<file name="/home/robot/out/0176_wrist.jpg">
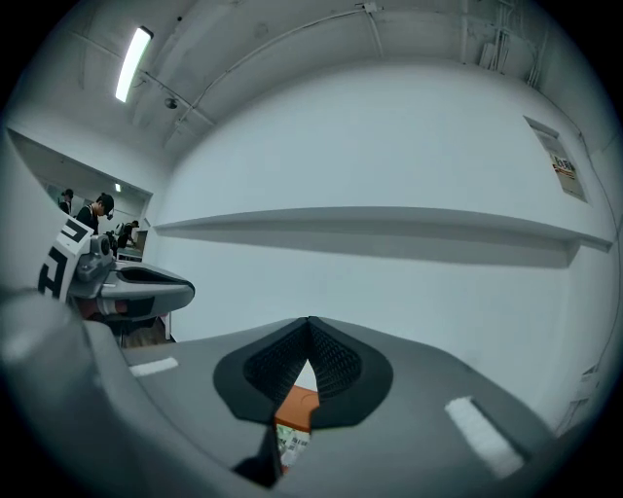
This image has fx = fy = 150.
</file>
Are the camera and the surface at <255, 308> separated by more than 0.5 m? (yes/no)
Yes
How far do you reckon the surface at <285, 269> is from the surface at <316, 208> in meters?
Approximately 0.367 m
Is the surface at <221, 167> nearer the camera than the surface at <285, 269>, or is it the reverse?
The surface at <285, 269>
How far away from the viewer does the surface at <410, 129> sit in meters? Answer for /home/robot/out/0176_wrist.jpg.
Approximately 0.455 m
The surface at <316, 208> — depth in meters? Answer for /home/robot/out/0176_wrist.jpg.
Approximately 0.568 m
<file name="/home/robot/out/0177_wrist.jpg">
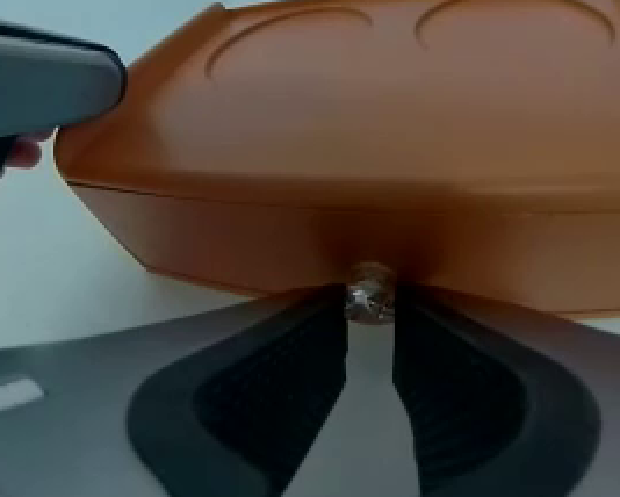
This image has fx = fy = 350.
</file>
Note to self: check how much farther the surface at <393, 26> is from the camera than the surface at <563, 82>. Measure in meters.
Approximately 0.032 m
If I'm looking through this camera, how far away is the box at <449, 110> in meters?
Approximately 0.096 m
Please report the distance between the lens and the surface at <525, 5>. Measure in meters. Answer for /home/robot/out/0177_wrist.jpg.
Approximately 0.101 m
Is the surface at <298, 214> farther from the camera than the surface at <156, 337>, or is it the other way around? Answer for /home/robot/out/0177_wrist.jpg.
The surface at <298, 214>
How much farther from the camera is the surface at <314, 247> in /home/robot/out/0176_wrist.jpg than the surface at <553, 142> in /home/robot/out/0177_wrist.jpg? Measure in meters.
0.632 m
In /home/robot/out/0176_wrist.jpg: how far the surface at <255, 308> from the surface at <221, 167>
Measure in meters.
Approximately 1.113 m
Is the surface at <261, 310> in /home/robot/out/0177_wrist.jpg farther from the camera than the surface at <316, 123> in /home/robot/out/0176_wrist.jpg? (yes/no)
No
